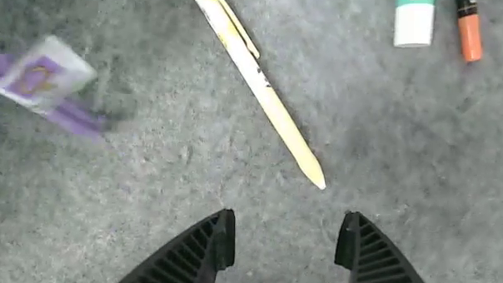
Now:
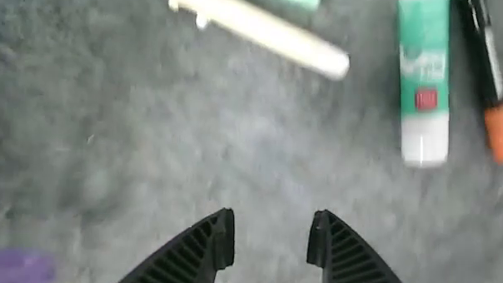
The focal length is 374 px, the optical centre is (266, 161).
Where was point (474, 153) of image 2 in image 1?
[449, 54]
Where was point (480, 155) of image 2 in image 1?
[453, 56]
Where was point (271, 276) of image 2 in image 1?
[272, 142]
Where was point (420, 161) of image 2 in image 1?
[409, 43]
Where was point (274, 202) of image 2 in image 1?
[284, 74]
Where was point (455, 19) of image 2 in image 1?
out of view
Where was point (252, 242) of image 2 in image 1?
[261, 108]
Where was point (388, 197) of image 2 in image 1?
[378, 83]
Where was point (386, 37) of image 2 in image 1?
out of view
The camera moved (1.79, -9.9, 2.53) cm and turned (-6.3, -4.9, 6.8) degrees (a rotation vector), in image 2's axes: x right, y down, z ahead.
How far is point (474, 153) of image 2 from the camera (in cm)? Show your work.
In image 1: (449, 54)
Lens distortion: small
Without the rotation = (449, 54) rotated by (6.3, 4.9, -6.8) degrees = (481, -24)
Shift in y = -24 - 153 = -177 px
Pixels from centre = -24 - 161 = -185 px
Depth = (focal length * move down - pixels from centre * move ahead) / shift = (374 * (-9.9) - (-185) * 2.53) / (-177) = (-3702.6 - (-468.05)) / (-177) = -3234.55 / (-177) = 18.3 cm
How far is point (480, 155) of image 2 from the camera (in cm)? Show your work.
In image 1: (453, 56)
Lens distortion: small
Without the rotation = (453, 56) rotated by (6.3, 4.9, -6.8) degrees = (486, -22)
Shift in y = -22 - 155 = -177 px
Pixels from centre = -22 - 161 = -183 px
Depth = (focal length * move down - pixels from centre * move ahead) / shift = (374 * (-9.9) - (-183) * 2.53) / (-177) = (-3702.6 - (-462.99)) / (-177) = -3239.61 / (-177) = 18.3 cm
